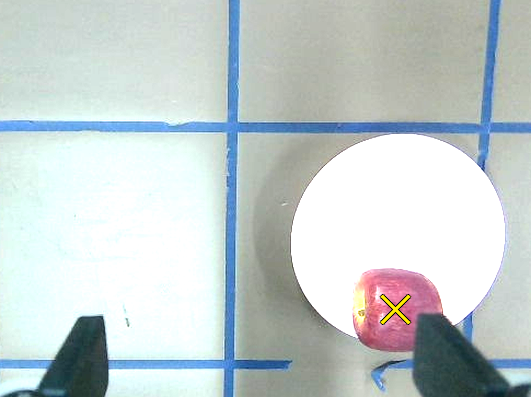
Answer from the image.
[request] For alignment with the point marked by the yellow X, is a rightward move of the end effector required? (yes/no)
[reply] yes
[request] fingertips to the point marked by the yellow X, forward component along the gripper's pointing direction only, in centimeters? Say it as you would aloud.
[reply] twenty-six centimetres
